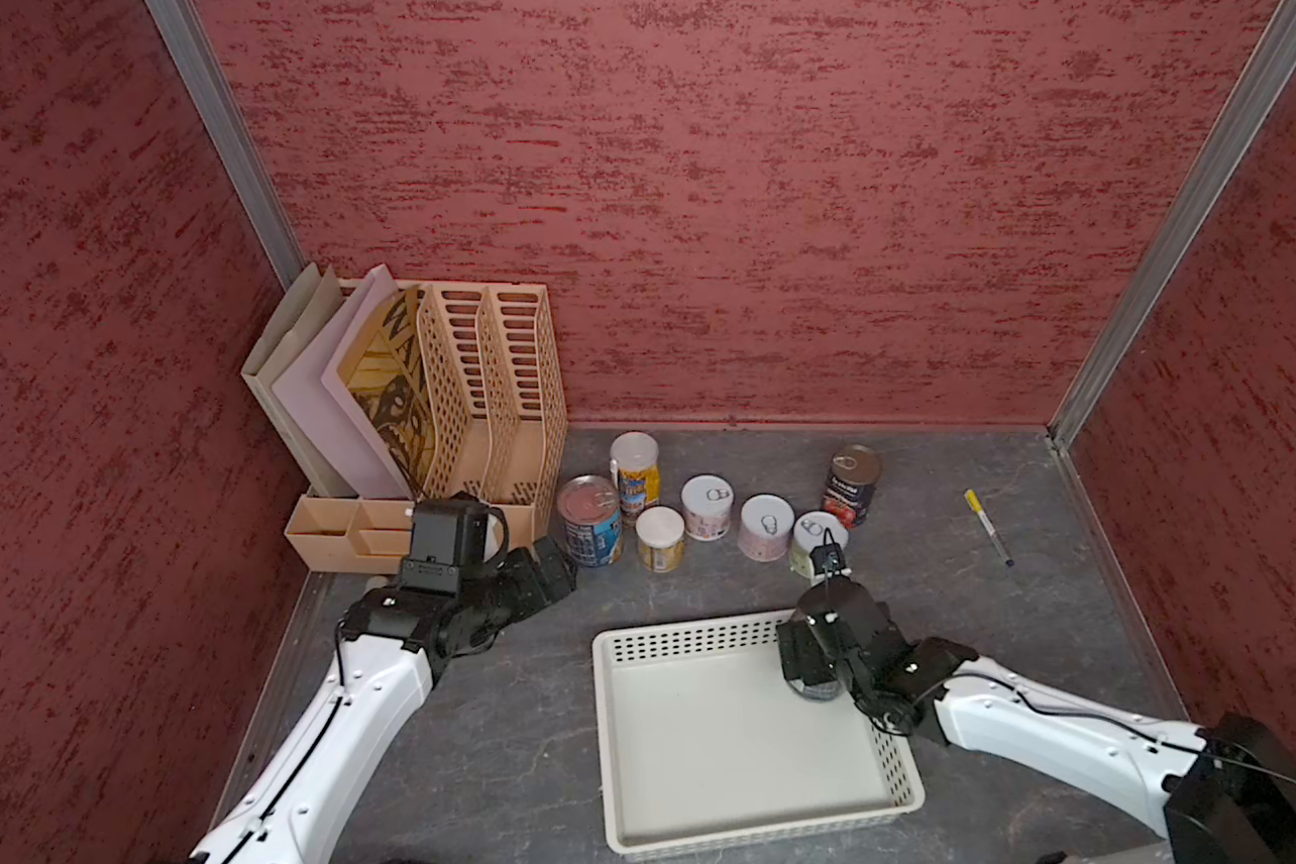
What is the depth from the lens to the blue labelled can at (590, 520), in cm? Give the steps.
Real span ~ 13.3 cm
Edge pixels: (584, 472), (595, 567)
Span in pixels = sqrt((595 - 584)**2 + (567 - 472)**2) = 96 px
Focal length ~ 730 px
Distance from the camera = focal length * real span / span in pixels = 730 * 13.3 / 96 = 101.1 cm
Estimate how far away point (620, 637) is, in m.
0.901
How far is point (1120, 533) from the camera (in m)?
1.120
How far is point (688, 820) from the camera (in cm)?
82.0
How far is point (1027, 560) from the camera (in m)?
1.076
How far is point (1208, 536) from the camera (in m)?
0.937
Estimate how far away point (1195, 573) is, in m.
0.963
